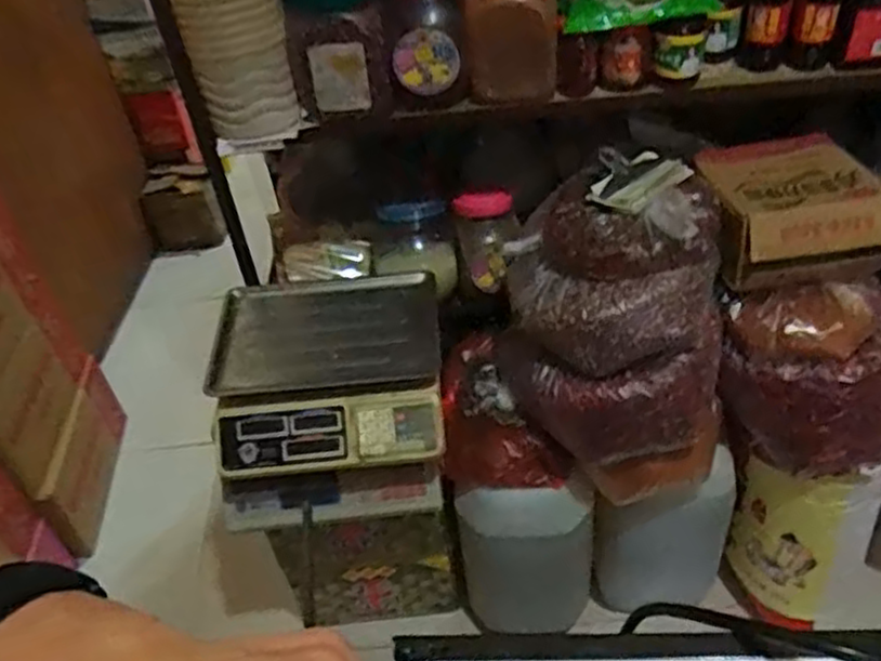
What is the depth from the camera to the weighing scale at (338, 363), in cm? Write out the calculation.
Edge pixels: (205, 374), (440, 372)
Real span parallel to the image plane ≈ 35.7 cm
Span in the image = sqrt((440 - 205)^2 + (374 - 372)^2) = 235 px
Focal length ≈ 780 px
Depth = focal length * real span / span in the image = 780 * 35.7 / 235 = 118.5 cm
